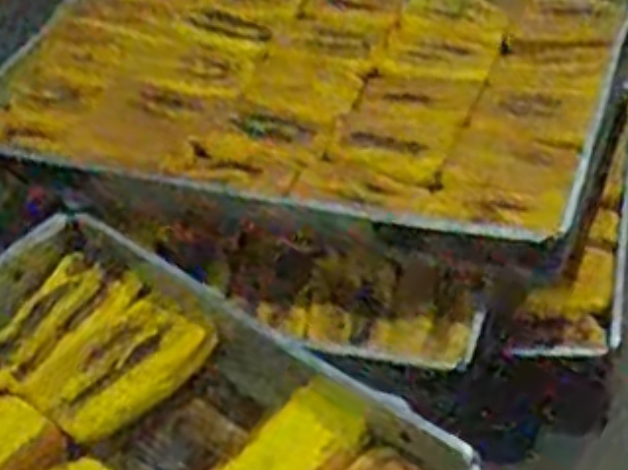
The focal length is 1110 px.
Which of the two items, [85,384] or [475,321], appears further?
[475,321]

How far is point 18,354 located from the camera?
2.472ft

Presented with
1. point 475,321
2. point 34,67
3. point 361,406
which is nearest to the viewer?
point 361,406

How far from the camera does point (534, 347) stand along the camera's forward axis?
0.903 metres

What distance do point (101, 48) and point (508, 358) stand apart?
1.714ft

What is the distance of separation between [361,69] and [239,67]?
12.1 centimetres

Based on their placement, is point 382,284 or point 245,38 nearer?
point 382,284

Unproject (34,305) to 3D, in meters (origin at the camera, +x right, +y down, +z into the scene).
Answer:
(-0.191, 0.048, 0.769)

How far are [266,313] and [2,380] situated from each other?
9.43 inches

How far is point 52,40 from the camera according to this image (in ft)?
3.737

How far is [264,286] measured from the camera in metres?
0.916

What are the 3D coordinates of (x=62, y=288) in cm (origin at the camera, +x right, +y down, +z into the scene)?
(-17.4, 3.7, 77.5)

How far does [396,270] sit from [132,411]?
0.264 meters

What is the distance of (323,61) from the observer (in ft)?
3.612

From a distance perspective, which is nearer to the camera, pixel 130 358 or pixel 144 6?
pixel 130 358

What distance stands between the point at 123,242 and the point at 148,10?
506 millimetres

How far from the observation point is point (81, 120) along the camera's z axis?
106.6 centimetres

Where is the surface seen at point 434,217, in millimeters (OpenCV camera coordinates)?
(97, -14, 894)

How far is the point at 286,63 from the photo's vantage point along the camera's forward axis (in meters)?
1.105

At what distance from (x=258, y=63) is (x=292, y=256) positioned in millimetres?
270

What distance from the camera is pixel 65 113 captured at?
107.1 cm

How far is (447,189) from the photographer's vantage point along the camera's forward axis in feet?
3.011

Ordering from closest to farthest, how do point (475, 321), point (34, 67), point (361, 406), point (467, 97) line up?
point (361, 406) < point (475, 321) < point (467, 97) < point (34, 67)
